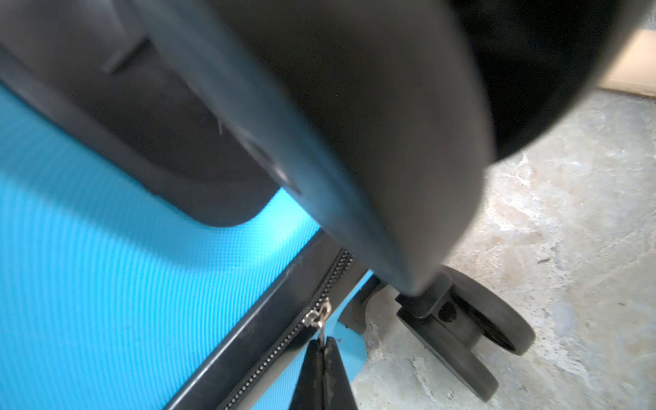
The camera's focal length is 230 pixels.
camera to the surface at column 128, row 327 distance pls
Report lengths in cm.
6.3 centimeters

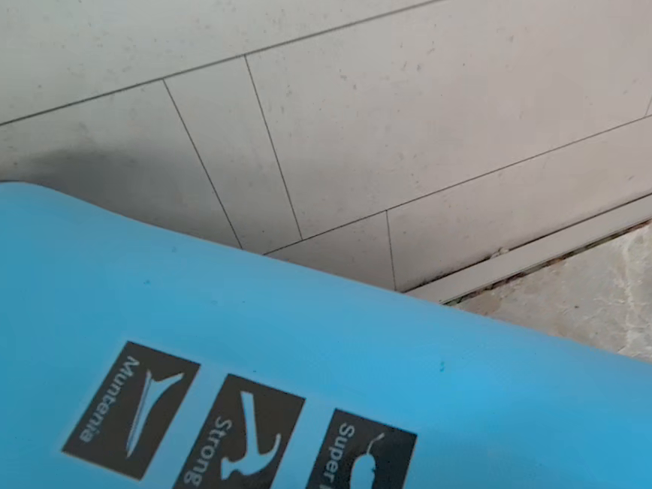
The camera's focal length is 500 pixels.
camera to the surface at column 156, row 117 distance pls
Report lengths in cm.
25.4 centimeters

